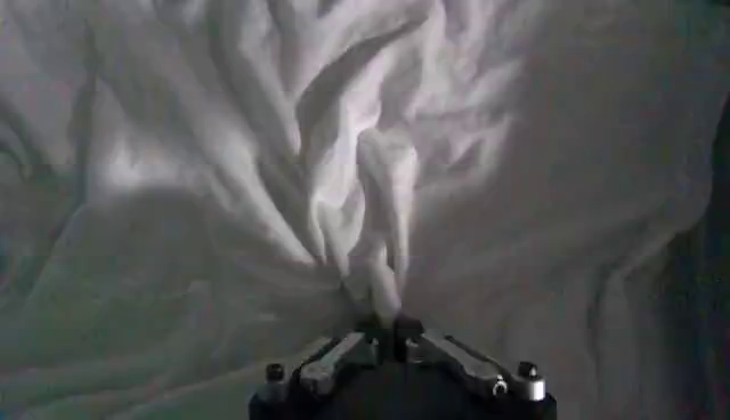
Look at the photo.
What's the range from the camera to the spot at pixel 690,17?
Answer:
About 17.1 centimetres.
